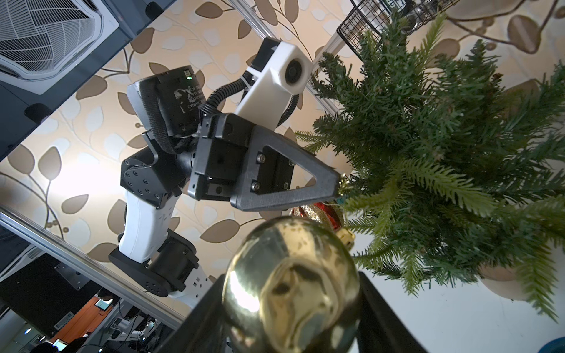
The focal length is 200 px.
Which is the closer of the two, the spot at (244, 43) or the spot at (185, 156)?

spot at (185, 156)

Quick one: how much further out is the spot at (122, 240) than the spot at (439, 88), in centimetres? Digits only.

15.0

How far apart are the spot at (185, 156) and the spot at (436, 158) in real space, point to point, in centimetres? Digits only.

25.8

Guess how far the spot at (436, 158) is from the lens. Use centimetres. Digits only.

15.5

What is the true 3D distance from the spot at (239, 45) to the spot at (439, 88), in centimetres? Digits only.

83.0

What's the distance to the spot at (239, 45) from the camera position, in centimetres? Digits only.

81.3

